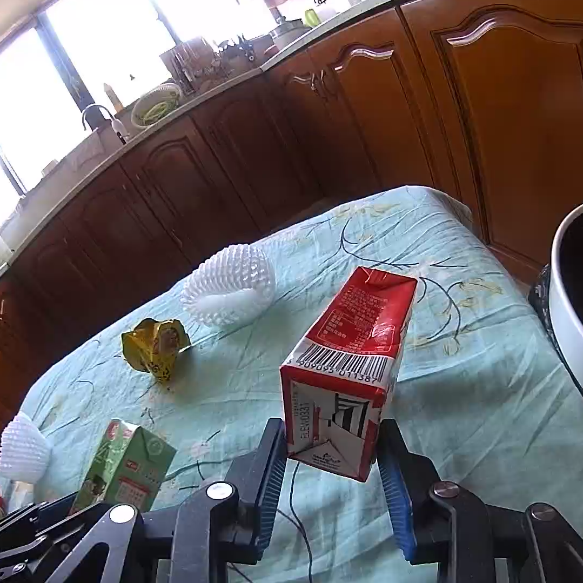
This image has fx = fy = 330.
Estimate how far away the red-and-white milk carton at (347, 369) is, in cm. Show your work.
True span ≈ 3.5 cm
Edge pixels: (289, 354), (395, 382)
Span in pixels = √((395 - 289)² + (382 - 354)²) = 110 px
Distance = focal length × true span / span in pixels = 330 × 3.5 / 110 = 10.5 cm
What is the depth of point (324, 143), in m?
1.103
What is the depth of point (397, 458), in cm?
9.5
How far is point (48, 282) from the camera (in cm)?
105.3
